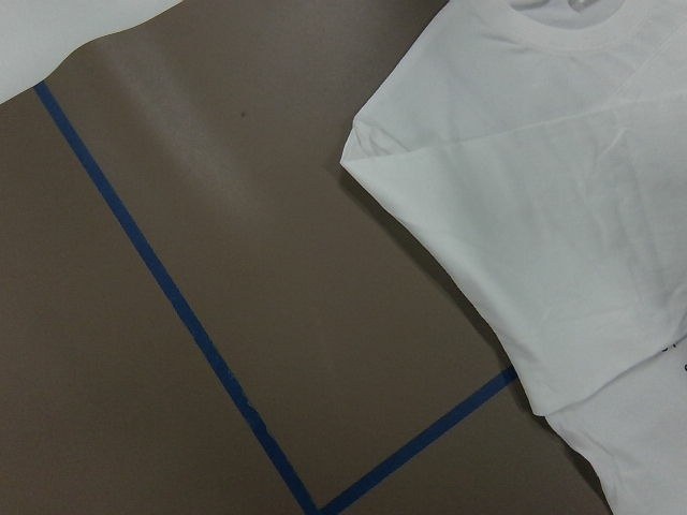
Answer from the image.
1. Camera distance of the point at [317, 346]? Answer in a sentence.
Looking through the camera, the point at [317, 346] is about 36.9 cm away.
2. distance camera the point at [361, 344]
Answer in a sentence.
The distance between the camera and the point at [361, 344] comes out to 37.0 cm.
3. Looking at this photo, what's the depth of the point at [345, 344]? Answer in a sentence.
The distance between the lens and the point at [345, 344] is 37.0 cm.
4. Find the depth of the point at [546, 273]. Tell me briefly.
The point at [546, 273] sits 38.0 cm from the camera.
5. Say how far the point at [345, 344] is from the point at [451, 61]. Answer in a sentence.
The real-world distance between the point at [345, 344] and the point at [451, 61] is approximately 25.0 cm.
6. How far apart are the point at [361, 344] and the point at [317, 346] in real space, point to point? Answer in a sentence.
A string stretched from the point at [361, 344] to the point at [317, 346] would measure 3.3 cm.
